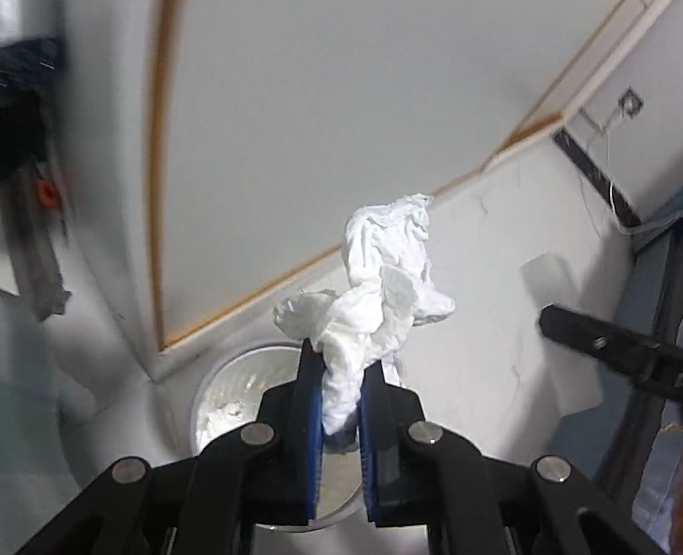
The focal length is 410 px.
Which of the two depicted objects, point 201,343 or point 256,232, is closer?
point 256,232

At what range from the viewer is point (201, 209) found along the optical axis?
11.08 inches

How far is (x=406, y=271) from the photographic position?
0.383 ft

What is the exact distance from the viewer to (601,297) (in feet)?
3.19

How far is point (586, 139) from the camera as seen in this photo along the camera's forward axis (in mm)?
1258

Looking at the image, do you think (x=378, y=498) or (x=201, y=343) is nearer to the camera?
(x=378, y=498)

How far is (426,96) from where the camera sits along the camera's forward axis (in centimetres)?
36.9

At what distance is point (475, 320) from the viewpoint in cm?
76.9

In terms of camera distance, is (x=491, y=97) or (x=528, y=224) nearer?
(x=491, y=97)

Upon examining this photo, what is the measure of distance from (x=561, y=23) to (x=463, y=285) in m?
0.52

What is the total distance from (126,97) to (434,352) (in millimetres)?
641

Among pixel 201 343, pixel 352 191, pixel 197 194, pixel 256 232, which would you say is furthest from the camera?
pixel 201 343

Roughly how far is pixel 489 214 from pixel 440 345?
40.3 cm

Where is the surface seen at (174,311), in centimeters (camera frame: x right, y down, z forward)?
(-17.3, 3.7, 40.6)

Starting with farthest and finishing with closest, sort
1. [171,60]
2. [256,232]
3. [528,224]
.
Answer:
1. [528,224]
2. [256,232]
3. [171,60]

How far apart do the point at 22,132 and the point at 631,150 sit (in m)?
1.62

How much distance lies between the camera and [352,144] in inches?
14.07

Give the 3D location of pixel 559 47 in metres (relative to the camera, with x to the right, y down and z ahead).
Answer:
(0.336, -0.346, 0.496)

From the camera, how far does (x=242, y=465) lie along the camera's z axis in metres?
0.07

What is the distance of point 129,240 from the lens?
0.25 metres

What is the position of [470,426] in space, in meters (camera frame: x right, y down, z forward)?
(0.220, 0.257, 0.655)

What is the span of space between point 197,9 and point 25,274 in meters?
0.58

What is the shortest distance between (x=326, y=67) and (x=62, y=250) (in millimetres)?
565
